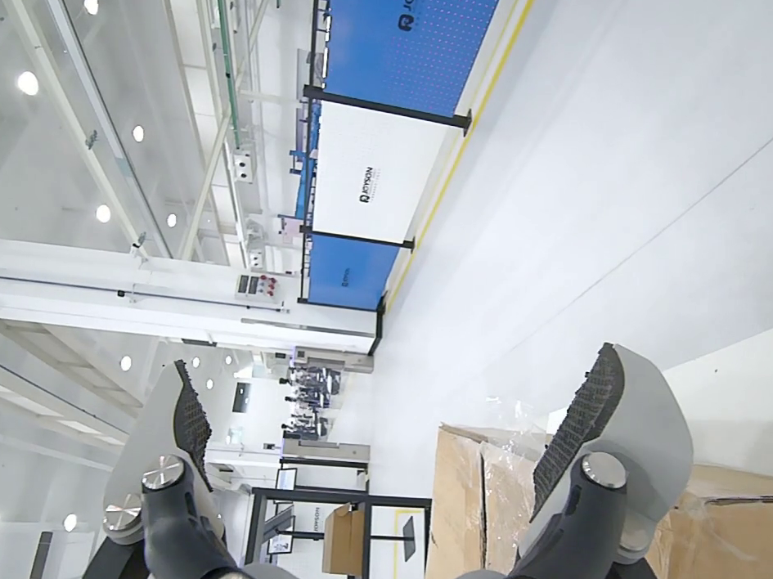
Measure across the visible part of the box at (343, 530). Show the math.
Actual size: about 21.6 cm
Opposite edges: (342, 573), (345, 505)
Size in pixels = sqrt((345 - 342)^2 + (573 - 505)^2) = 68 px
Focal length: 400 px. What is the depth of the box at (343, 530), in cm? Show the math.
Depth = focal length * actual size / size in pixels = 400 * 21.6 / 68 = 127.1 cm
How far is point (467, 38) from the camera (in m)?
2.285
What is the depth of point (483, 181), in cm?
241.6
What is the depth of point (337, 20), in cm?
219.1
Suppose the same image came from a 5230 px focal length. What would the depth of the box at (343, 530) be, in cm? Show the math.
Depth = focal length * actual size / size in pixels = 5230 * 21.6 / 68 = 1661.3 cm
